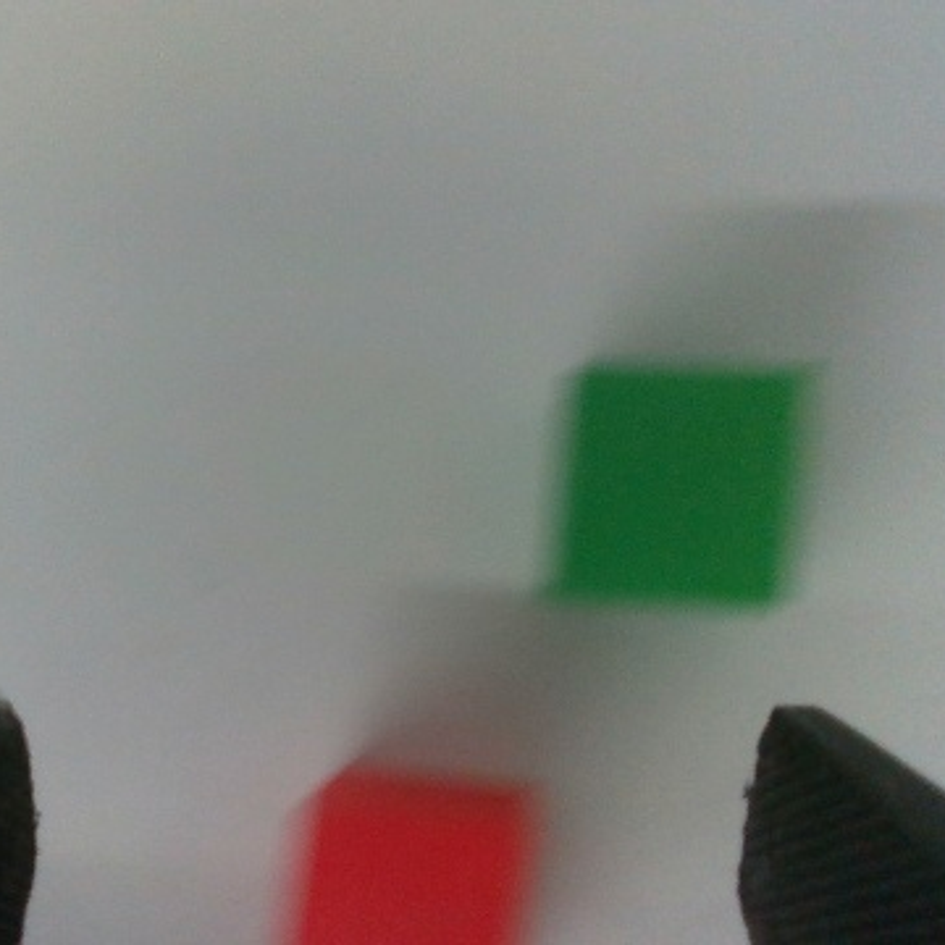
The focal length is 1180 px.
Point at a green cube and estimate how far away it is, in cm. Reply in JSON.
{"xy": [681, 434], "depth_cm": 27.5}
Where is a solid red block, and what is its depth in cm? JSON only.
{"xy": [418, 857], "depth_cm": 26.9}
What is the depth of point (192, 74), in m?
0.332
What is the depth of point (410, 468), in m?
0.308
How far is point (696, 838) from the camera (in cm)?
28.6
